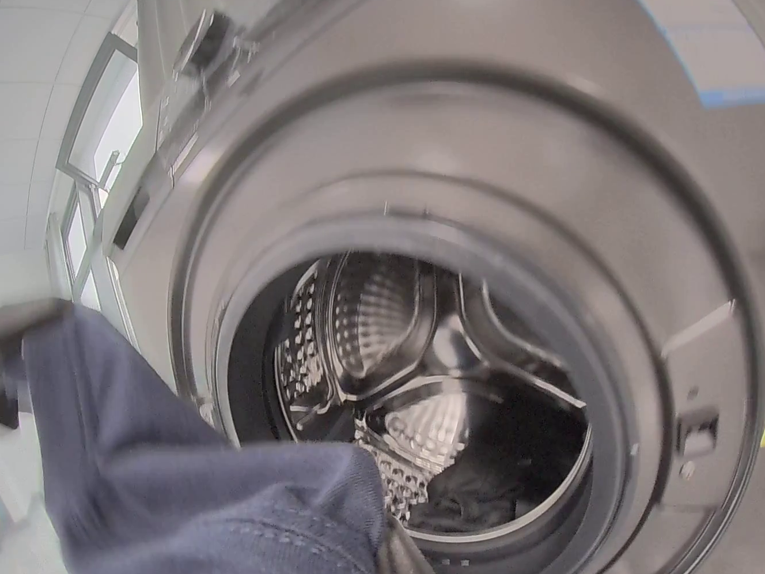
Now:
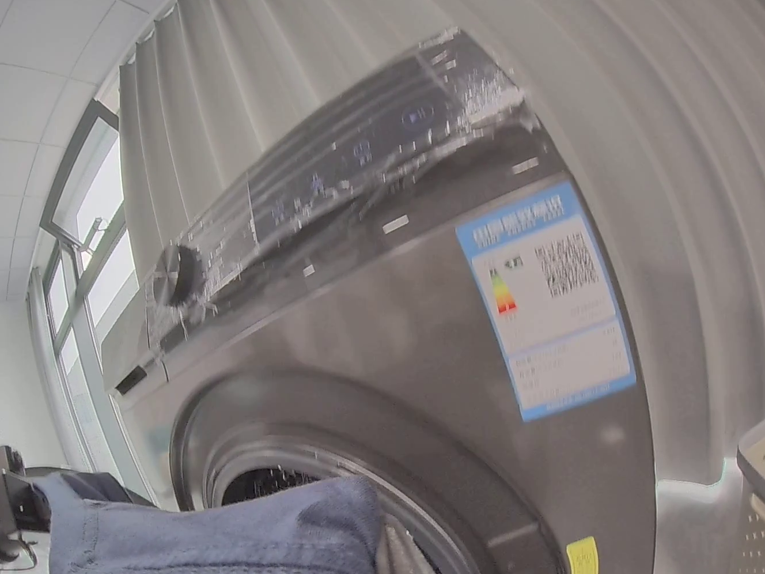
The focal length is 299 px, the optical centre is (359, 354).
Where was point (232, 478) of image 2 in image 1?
[252, 298]
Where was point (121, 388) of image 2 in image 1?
[119, 239]
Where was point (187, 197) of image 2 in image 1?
hidden
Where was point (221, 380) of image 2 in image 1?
[248, 143]
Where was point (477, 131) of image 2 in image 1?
out of view
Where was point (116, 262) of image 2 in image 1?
hidden
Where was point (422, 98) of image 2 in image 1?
out of view
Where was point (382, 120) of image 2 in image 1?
out of view
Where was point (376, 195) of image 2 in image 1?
out of view
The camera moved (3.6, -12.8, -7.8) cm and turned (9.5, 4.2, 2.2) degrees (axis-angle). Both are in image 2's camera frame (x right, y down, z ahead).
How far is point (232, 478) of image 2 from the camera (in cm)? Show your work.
Same point in image 1: (252, 298)
Lens distortion: too large to triangulate
Depth ≈ 28.1 cm
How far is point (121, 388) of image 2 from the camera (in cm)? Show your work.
Same point in image 1: (119, 239)
Lens distortion: too large to triangulate
Depth ≈ 35.3 cm
